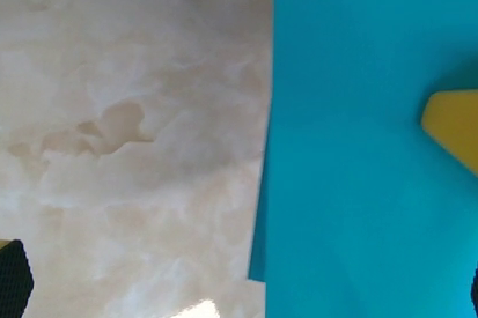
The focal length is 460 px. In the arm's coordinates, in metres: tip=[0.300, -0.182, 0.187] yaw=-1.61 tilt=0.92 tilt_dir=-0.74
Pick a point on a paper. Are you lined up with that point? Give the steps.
Paper: at (395, 110)
Where the gripper would land if lowered vertically: (25, 222)
Error right in the image ≈ 0.089 m
Error up in the image ≈ 0.047 m
Image right, in the arm's axes = (cos(yaw), sin(yaw)) = (cos(-1.61), sin(-1.61)) = (-0.039, -0.999)
Image up, in the arm's axes = (-sin(yaw), cos(yaw)) = (0.999, -0.039)
Move = error right · image right + error up · image up = 0.089 · (-0.039, -0.999) + 0.047 · (0.999, -0.039) = (0.043, -0.091) m
Goal = tip + move = (0.300, -0.182) + (0.043, -0.091) = (0.343, -0.273) m
Length of the move = √(0.043² + (-0.091)²) = 0.101 m
Lined up (within 0.02 m)? 0.101 ≥ 0.02, so no
